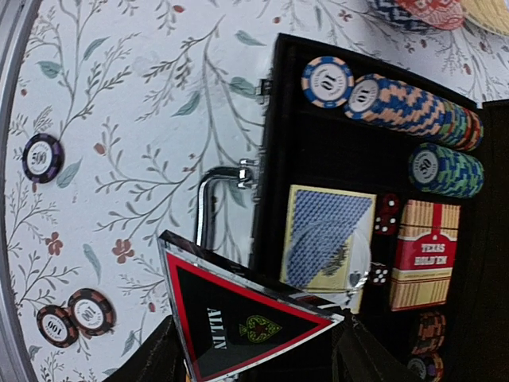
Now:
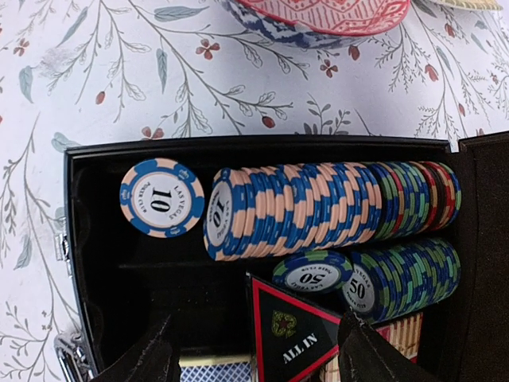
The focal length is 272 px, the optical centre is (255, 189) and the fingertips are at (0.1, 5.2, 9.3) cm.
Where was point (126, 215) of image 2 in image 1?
[304, 85]
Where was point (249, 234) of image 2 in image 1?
[387, 101]
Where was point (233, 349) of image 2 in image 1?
[358, 187]
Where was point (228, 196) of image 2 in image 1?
[374, 84]
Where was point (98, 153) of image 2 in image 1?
[302, 41]
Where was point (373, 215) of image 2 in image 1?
[440, 115]
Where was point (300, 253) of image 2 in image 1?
[405, 125]
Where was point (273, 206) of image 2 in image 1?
[398, 93]
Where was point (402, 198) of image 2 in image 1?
[453, 113]
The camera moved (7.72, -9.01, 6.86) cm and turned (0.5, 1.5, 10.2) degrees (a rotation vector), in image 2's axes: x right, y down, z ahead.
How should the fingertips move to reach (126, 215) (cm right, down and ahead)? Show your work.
Match in image 1: (304, 85)
Lens distortion: too large to triangulate
Depth ≈ 11.7 cm
Right of the camera ≈ -6.0 cm
Down from the camera ≈ 1.2 cm
From the fingertips = (right, down, depth) − fingertips = (-6.0, 1.2, 11.7) − (0.1, 5.2, 9.3) = (-6.1, -4.0, 2.4) cm
Between the fingers? no
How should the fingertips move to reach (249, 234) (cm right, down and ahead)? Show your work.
Match in image 1: (387, 101)
Lens distortion: too large to triangulate
Depth ≈ 10.0 cm
Right of the camera = (x − centre x) × depth ÷ focal length = (249 − 255) × 10.0 ÷ 272 = -0.2 cm
Down from the camera = (y − centre y) × depth ÷ focal length = (234 − 189) × 10.0 ÷ 272 = 1.7 cm
From the fingertips = (right, down, depth) − fingertips = (-0.2, 1.7, 10.0) − (0.1, 5.2, 9.3) = (-0.3, -3.5, 0.7) cm
Between the fingers? no
